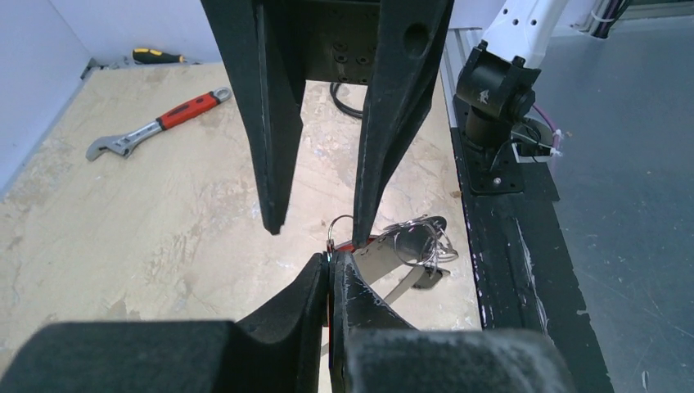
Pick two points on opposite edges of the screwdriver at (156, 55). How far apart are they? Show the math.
Physical span ≈ 10.2 cm
Edges: (132, 55), (182, 55)
Span in the image = 182 - 132 = 50 px
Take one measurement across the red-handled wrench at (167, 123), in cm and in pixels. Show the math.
Physical span ≈ 25.0 cm
Edges: (86, 158), (227, 99)
Span in the image = √((227 - 86)² + (158 - 99)²) = 153 px
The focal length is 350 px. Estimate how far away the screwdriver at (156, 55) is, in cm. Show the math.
Distance = focal length × physical span / span in the image = 350 × 10.2 / 50 = 71.4 cm
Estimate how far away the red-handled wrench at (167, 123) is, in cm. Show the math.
Distance = focal length × physical span / span in the image = 350 × 25.0 / 153 = 57.2 cm
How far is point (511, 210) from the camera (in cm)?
45.8
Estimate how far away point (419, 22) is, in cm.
10.3
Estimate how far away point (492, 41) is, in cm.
39.6
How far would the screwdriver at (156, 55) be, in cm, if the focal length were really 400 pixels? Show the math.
Distance = focal length × physical span / span in the image = 400 × 10.2 / 50 = 81.6 cm
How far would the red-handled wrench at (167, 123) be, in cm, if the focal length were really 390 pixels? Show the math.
Distance = focal length × physical span / span in the image = 390 × 25.0 / 153 = 63.7 cm
